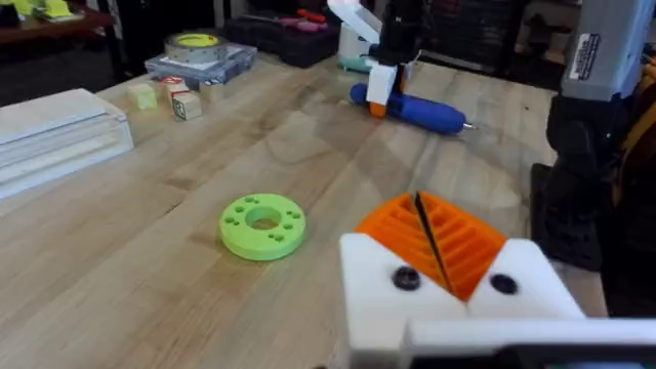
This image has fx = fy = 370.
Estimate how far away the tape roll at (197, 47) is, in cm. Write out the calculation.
True size ≈ 10.5 cm
Edges: (165, 48), (224, 48)
Size in the image = 224 - 165 = 59 px
Depth = focal length · true size / size in the image = 370 · 10.5 / 59 = 65.8 cm
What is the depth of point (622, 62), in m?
0.347
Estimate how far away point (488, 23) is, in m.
1.667
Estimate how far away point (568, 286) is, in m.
0.375
